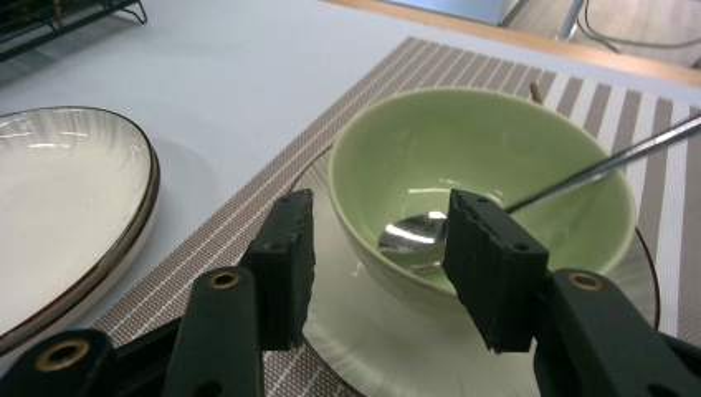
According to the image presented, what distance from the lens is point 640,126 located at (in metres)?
0.276

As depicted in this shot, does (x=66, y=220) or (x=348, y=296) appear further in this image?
(x=66, y=220)

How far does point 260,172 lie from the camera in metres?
0.257

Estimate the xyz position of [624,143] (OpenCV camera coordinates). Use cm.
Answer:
(20.4, -4.0, 26.5)

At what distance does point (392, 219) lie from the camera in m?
0.202

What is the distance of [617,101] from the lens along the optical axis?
29.8cm

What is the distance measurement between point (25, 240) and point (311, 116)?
20.5 cm

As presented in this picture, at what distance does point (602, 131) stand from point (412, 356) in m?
0.234

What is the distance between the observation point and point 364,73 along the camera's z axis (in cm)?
33.9

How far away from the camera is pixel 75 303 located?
16.0cm

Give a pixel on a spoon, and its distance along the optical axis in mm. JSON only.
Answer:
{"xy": [414, 234], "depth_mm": 181}

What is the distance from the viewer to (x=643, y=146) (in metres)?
0.142

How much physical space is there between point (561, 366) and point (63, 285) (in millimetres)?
227

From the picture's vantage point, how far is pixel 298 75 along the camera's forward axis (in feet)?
1.121

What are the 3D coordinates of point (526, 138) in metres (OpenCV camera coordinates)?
(0.090, -0.030, 0.182)

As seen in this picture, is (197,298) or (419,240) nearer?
(197,298)

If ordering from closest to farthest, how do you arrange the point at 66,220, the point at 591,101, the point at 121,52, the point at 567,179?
the point at 567,179 < the point at 66,220 < the point at 591,101 < the point at 121,52

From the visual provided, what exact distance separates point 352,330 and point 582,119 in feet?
0.816
